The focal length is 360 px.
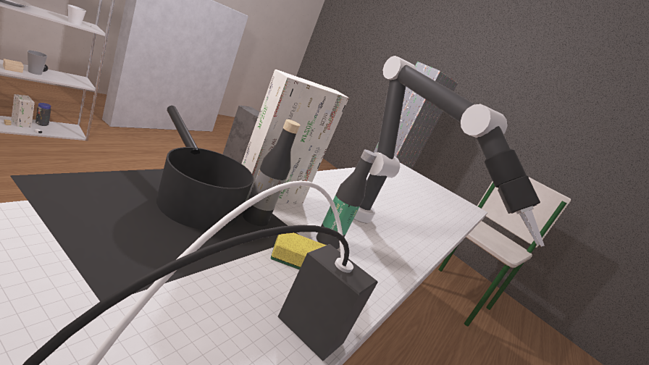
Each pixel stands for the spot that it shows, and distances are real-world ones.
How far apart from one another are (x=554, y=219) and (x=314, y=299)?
6.827 feet

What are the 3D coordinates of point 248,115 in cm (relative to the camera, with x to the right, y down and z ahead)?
(-48.5, -42.9, 230.2)

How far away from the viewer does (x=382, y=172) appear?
95.5 cm

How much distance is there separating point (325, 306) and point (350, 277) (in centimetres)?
5.5

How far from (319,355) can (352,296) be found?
111 millimetres

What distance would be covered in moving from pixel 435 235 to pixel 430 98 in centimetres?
49.9

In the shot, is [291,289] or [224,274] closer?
[291,289]

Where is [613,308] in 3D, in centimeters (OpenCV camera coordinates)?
(180.9, 79.0, 224.5)

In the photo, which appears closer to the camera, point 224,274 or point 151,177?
point 224,274

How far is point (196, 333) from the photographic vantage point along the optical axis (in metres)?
0.47

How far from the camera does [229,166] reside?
2.606 ft

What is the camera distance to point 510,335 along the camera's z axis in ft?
7.02

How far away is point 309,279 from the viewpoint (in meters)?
0.51

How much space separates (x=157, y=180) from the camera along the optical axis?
770 millimetres

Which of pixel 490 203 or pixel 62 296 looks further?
pixel 490 203

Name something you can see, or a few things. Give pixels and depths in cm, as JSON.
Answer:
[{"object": "bottle", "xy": [271, 176], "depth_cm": 72.7}, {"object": "pot", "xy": [196, 195], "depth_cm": 64.3}, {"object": "box", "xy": [311, 136], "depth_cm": 85.5}]

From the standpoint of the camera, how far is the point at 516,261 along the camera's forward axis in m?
1.93

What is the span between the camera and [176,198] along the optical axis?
0.65m
